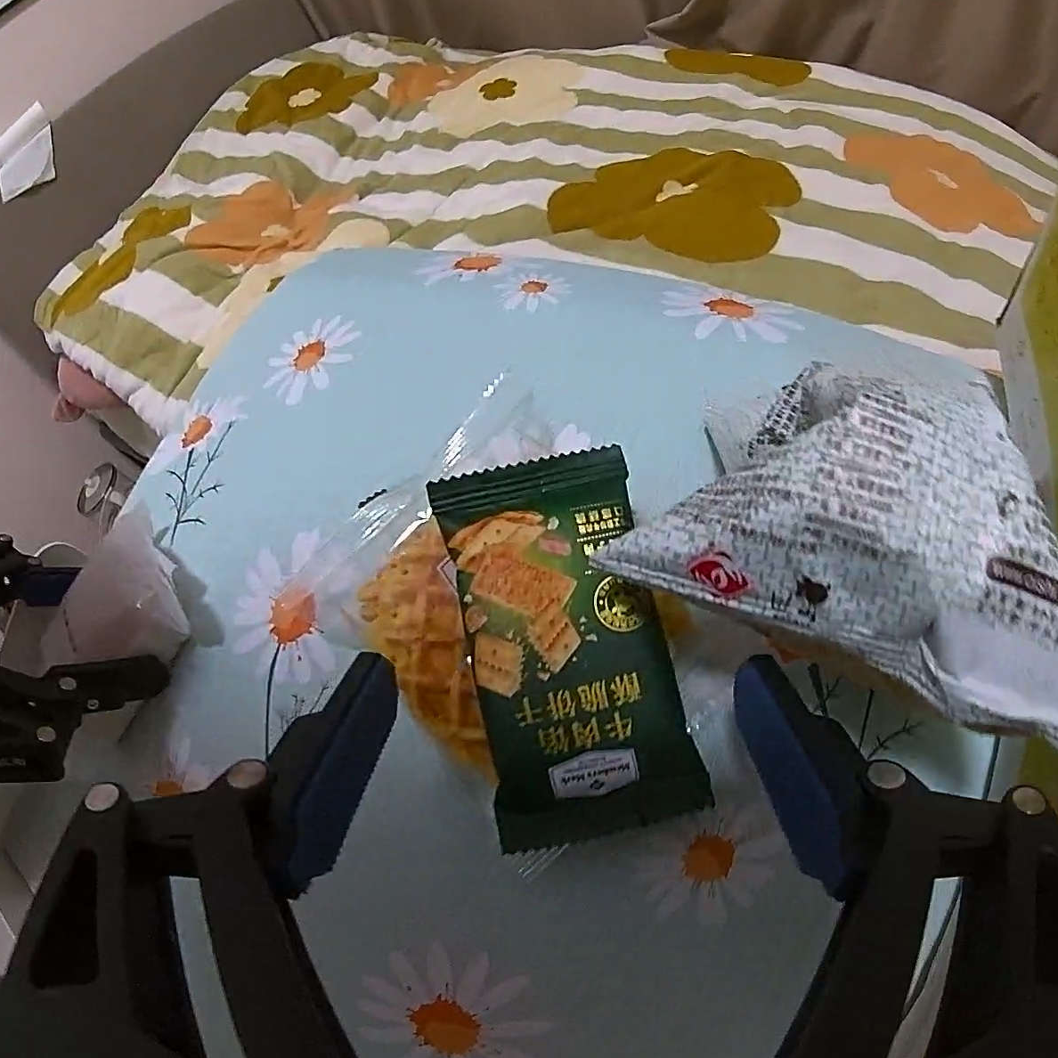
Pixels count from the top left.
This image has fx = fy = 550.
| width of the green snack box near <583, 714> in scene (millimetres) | 46 |
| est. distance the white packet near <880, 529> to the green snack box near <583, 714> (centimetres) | 8 |
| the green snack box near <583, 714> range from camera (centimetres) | 12 |
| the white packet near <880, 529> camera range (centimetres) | 8 |
